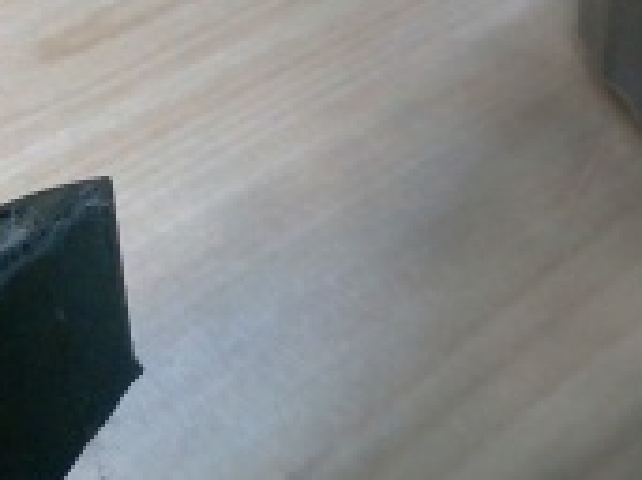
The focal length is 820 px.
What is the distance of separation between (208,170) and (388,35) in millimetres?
47

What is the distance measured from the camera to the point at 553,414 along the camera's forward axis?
0.441ft

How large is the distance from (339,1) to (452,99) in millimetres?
35

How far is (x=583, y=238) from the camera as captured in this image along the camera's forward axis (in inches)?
5.73

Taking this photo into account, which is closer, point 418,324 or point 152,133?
point 418,324

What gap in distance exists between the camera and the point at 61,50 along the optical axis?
0.595 feet

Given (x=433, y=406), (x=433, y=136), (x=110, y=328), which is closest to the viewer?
(x=110, y=328)

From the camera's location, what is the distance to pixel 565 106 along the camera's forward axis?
0.515ft

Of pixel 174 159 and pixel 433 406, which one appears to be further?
pixel 174 159

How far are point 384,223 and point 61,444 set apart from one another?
82 mm

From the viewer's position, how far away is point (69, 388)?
0.08 metres

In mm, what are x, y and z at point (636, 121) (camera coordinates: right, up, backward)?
(62, 23, -153)

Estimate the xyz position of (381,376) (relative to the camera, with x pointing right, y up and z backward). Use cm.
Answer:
(1.1, -2.3, -14.2)

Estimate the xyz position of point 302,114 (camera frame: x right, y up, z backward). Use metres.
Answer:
(-0.003, 0.025, -0.165)

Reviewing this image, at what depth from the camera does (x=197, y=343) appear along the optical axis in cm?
15.0

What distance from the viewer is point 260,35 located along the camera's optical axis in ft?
0.57

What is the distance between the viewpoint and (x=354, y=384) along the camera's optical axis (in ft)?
0.47

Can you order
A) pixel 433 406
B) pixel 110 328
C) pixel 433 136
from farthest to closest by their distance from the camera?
1. pixel 433 136
2. pixel 433 406
3. pixel 110 328

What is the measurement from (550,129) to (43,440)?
0.362 feet

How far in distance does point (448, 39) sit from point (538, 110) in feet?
0.08

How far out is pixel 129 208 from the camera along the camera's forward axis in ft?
0.54

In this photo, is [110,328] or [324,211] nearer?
[110,328]
